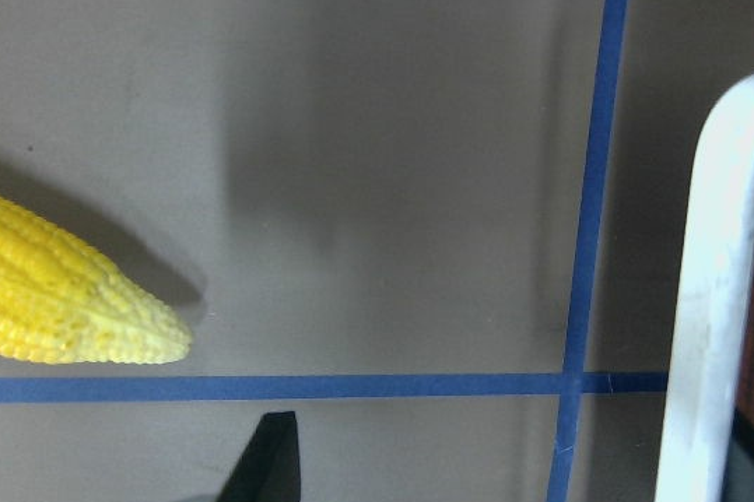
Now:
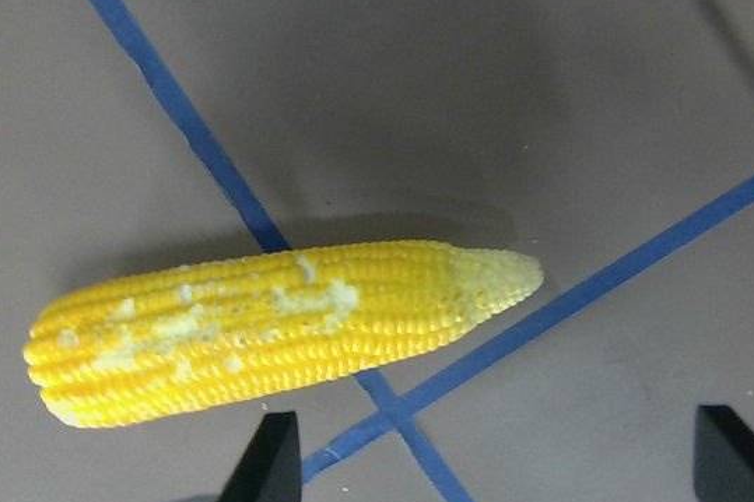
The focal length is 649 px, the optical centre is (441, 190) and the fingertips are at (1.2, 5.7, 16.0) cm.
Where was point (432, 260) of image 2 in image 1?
[82, 275]
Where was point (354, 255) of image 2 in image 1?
[4, 219]
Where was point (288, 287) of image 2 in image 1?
out of view
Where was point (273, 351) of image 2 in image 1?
out of view
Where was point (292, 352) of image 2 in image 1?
out of view
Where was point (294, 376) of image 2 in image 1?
out of view
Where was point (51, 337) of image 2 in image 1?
out of view
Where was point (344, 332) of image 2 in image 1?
out of view
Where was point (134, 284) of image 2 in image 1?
out of view
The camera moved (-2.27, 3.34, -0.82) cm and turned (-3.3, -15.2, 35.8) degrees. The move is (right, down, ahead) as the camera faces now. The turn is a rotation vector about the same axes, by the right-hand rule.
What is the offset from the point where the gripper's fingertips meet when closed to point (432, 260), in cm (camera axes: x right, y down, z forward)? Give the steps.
Same point in image 1: (82, 275)
Lens distortion: small
Without the rotation = (82, 275) rotated by (3.3, 15.2, -35.8) degrees = (367, 359)
Parallax in y = 359 - 260 = 99 px
Pixels from centre = 359 - 190 = 169 px
Depth = (focal length × move down - pixels from centre × move ahead) / parallax = (649 × 3.34 - 169 × (-0.82)) / 99 = (2167.66 - (-138.58)) / 99 = 2306.24 / 99 = 23.3 cm
Right of the camera = (x - centre x) × depth / focal length = (432 - 441) × 23.3 / 649 = -0.3 cm
Down from the camera = (y - centre y) × depth / focal length = (260 - 190) × 23.3 / 649 = 2.5 cm
Offset = (right, down, depth) - fingertips = (-0.3, 2.5, 23.3) - (1.2, 5.7, 16.0) = (-1.5, -3.2, 7.3) cm
Is that point where the fingertips would close? no
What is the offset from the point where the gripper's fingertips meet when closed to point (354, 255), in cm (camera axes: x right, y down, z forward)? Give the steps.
Same point in image 1: (4, 219)
Lens distortion: small
Without the rotation = (4, 219) rotated by (3.3, 15.2, -35.8) degrees = (287, 353)
Parallax in y = 353 - 255 = 98 px
Pixels from centre = 353 - 190 = 163 px
Depth = (focal length × move down - pixels from centre × move ahead) / parallax = (649 × 3.34 - 163 × (-0.82)) / 98 = (2167.66 - (-133.66)) / 98 = 2301.32 / 98 = 23.5 cm
Right of the camera = (x - centre x) × depth / focal length = (354 - 441) × 23.5 / 649 = -3.2 cm
Down from the camera = (y - centre y) × depth / focal length = (255 - 190) × 23.5 / 649 = 2.4 cm
Offset = (right, down, depth) - fingertips = (-3.2, 2.4, 23.5) - (1.2, 5.7, 16.0) = (-4.4, -3.3, 7.5) cm
Is that point where the fingertips would close? no
